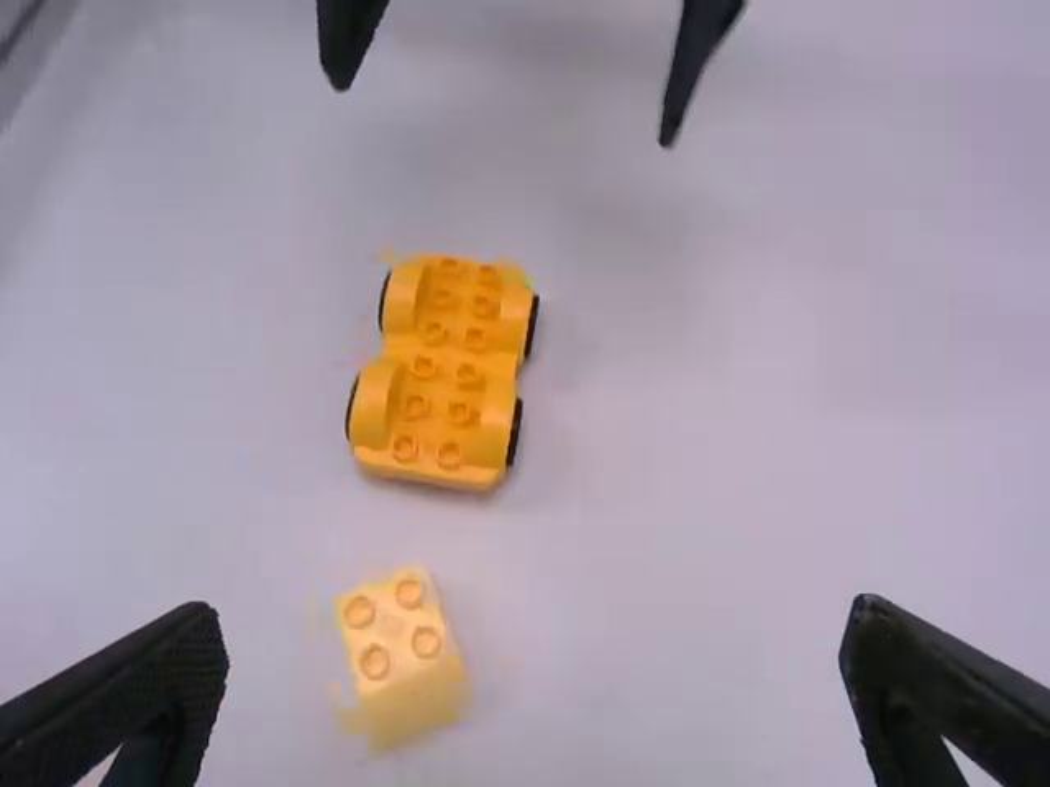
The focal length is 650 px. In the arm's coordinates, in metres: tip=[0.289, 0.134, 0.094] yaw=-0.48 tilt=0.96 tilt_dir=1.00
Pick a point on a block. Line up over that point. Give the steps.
Block: at (402, 658)
Spot straight below the gripper: (482, 698)
Gap right in the image: about -0.026 m
Gap up in the image: about 0.010 m
Image right, in the arm's axes = (cos(yaw), sin(yaw)) = (cos(-0.48), sin(-0.48)) = (0.887, -0.462)
Image up, in the arm's axes = (-sin(yaw), cos(yaw)) = (0.462, 0.887)
Move = gap right * image right + gap up * image up = -0.026 * (0.887, -0.462) + 0.010 * (0.462, 0.887) = (-0.018, 0.021) m
Goal = tip + move = (0.289, 0.134) + (-0.018, 0.021) = (0.271, 0.155) m
Length of the move = sqrt((-0.018)^2 + 0.021^2) = 0.028 m
Lined up already (within 0.02 m)? 0.028 >= 0.02, so no
